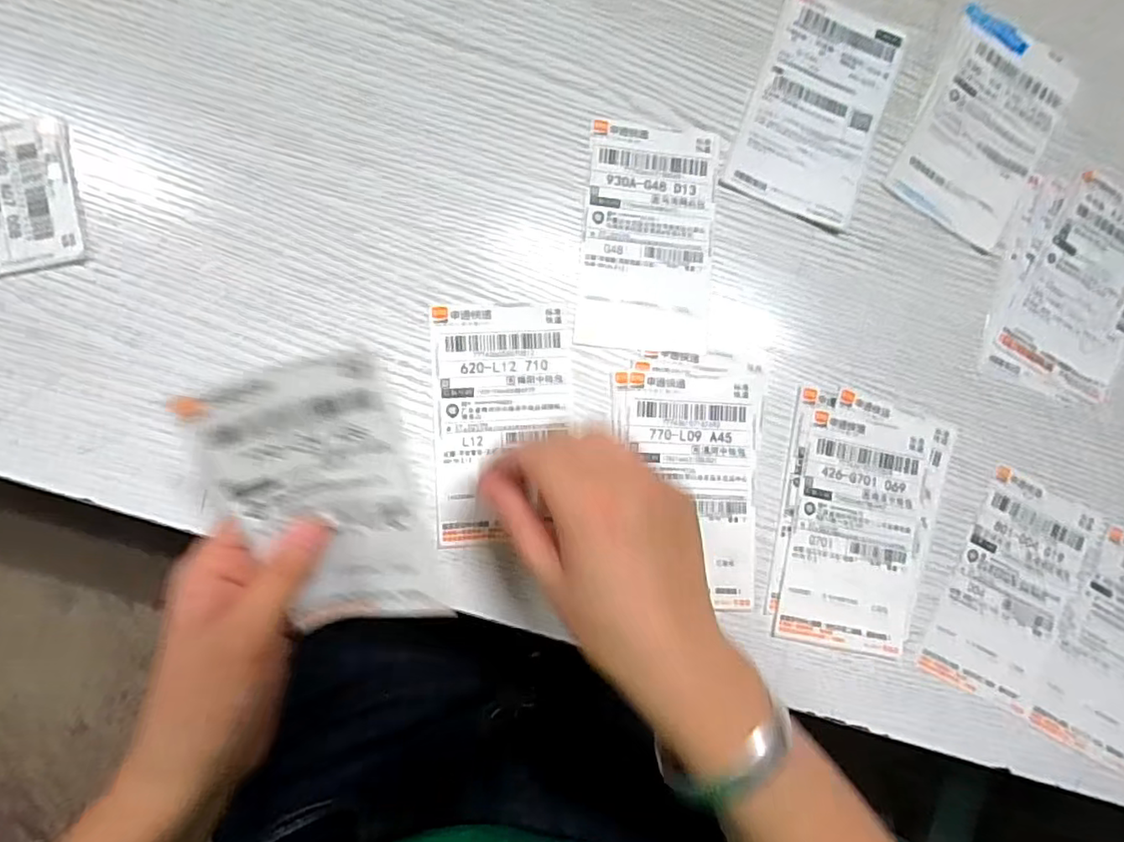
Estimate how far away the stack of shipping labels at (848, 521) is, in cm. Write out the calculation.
Opposite edges: (879, 399), (831, 647)
Physical span ≈ 14.3 cm
Span in the image = √((879 − 831)² + (647 − 399)²) = 253 px
Focal length ≈ 600 px
Depth = focal length × physical span ÷ span in the image = 600 × 14.3 ÷ 253 = 33.9 cm
